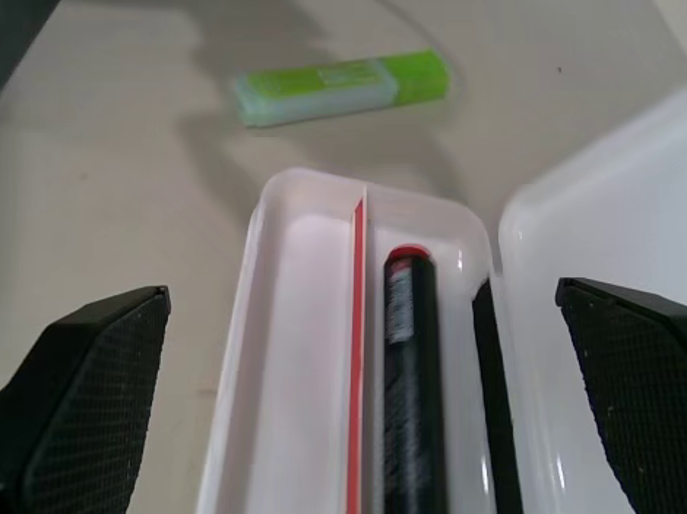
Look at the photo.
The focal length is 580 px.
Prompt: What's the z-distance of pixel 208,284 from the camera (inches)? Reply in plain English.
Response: Pixel 208,284 is at a depth of 7.8 inches.

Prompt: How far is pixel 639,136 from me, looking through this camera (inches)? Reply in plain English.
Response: From the viewpoint of this photo, pixel 639,136 is 7.5 inches away.

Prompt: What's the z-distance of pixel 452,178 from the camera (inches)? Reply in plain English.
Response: Pixel 452,178 appears at a camera distance of 10.4 inches.

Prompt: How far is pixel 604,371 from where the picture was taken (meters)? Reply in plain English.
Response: Seen from the camera, pixel 604,371 lies at a depth of 0.090 meters.

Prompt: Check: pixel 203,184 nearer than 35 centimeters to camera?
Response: Yes.

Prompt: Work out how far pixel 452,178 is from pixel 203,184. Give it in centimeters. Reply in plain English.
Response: Between pixel 452,178 and pixel 203,184, the distance is 11.2 centimeters.

